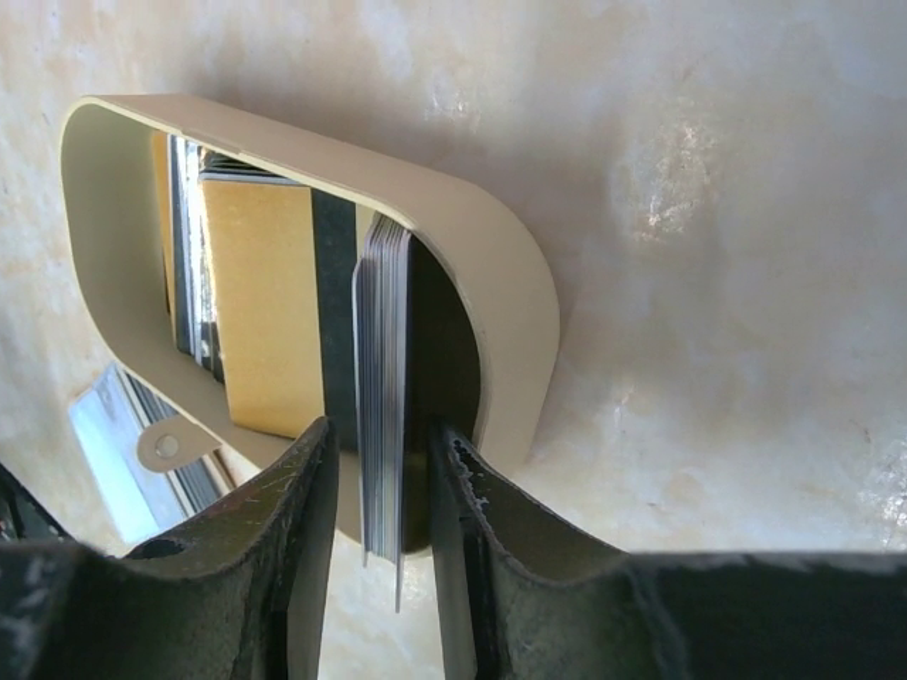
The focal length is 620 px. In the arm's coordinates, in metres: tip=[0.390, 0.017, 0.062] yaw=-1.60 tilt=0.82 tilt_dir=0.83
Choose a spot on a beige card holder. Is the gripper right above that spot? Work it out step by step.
Beige card holder: pixel (466, 227)
Going straight down, the gripper lands at: (382, 428)
Offset right in the image ≈ 0.013 m
Offset up in the image ≈ 0.048 m
Image right, in the arm's axes = (cos(yaw), sin(yaw)) = (cos(-1.60), sin(-1.60)) = (-0.029, -1.000)
Image up, in the arm's axes = (-sin(yaw), cos(yaw)) = (1.000, -0.029)
Move = offset right · image right + offset up · image up = 0.013 · (-0.029, -1.000) + 0.048 · (1.000, -0.029) = (0.048, -0.014) m
Target = tip + move = (0.390, 0.017) + (0.048, -0.014) = (0.438, 0.003) m
Distance to move = √(0.048² + (-0.014)²) = 0.050 m
Lined up (within 0.02 m)? 0.050 ≥ 0.02, so no
